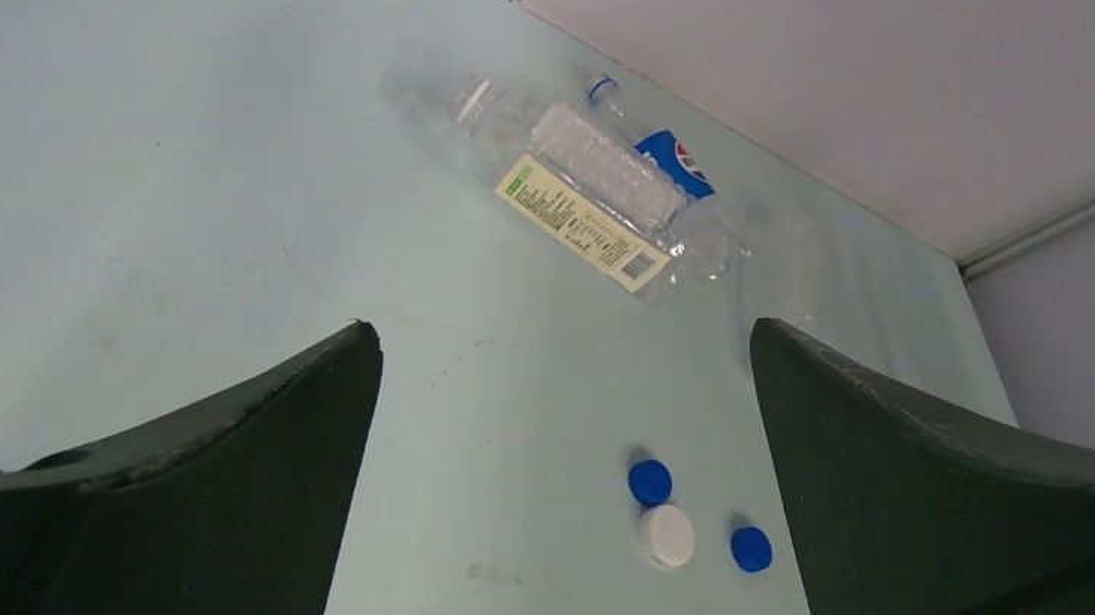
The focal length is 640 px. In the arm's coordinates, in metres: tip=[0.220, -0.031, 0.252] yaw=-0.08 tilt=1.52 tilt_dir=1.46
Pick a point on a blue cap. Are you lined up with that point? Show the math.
Blue cap: pixel (647, 476)
Spot straight below the gripper: (308, 540)
Offset right in the picture ≈ 0.213 m
Offset up in the picture ≈ 0.063 m
Picture right, in the arm's axes = (cos(yaw), sin(yaw)) = (cos(-0.08), sin(-0.08)) = (0.997, -0.080)
Picture up, in the arm's axes = (-sin(yaw), cos(yaw)) = (0.080, 0.997)
Move = offset right × picture right + offset up × picture up = 0.213 × (0.997, -0.080) + 0.063 × (0.080, 0.997) = (0.217, 0.046) m
Target = tip + move = (0.220, -0.031) + (0.217, 0.046) = (0.437, 0.015) m
Distance to move = √(0.217² + 0.046²) = 0.222 m
Lined up (within 0.02 m)? 0.222 ≥ 0.02, so no
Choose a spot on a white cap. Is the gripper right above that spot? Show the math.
White cap: pixel (665, 529)
Spot straight below the gripper: (308, 540)
Offset right in the picture ≈ 0.225 m
Offset up in the picture ≈ 0.030 m
Picture right, in the arm's axes = (cos(yaw), sin(yaw)) = (cos(-0.08), sin(-0.08)) = (0.997, -0.080)
Picture up, in the arm's axes = (-sin(yaw), cos(yaw)) = (0.080, 0.997)
Move = offset right × picture right + offset up × picture up = 0.225 × (0.997, -0.080) + 0.030 × (0.080, 0.997) = (0.227, 0.012) m
Target = tip + move = (0.220, -0.031) + (0.227, 0.012) = (0.447, -0.019) m
Distance to move = √(0.227² + 0.012²) = 0.227 m
Lined up (within 0.02 m)? 0.227 ≥ 0.02, so no
